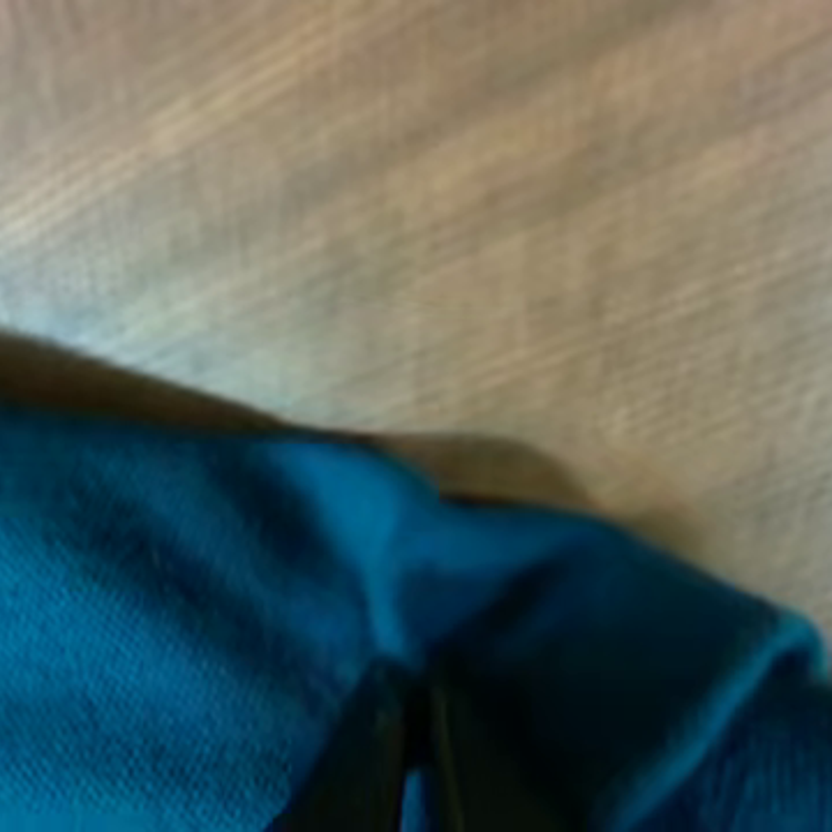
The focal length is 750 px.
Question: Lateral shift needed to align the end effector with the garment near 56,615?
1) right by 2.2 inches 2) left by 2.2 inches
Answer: 2

